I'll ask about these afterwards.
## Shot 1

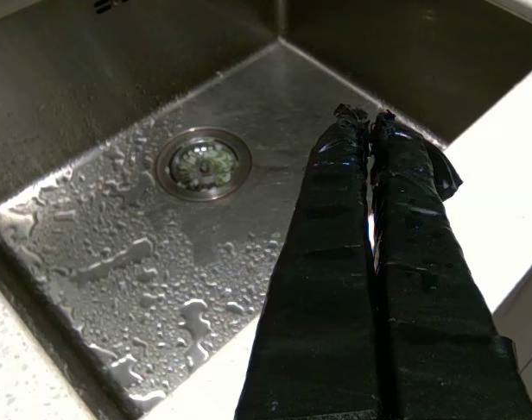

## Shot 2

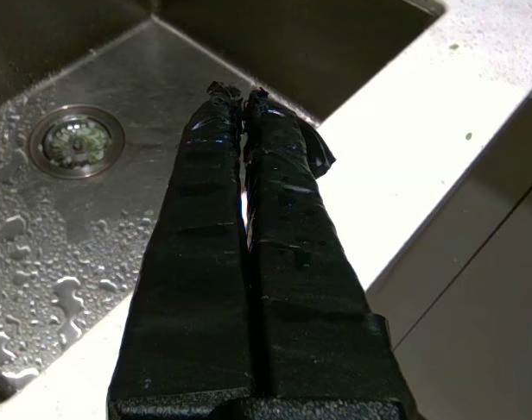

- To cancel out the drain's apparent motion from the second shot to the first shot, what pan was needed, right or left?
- right
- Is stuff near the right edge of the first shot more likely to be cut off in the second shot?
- no
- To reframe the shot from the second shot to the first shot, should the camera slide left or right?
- left
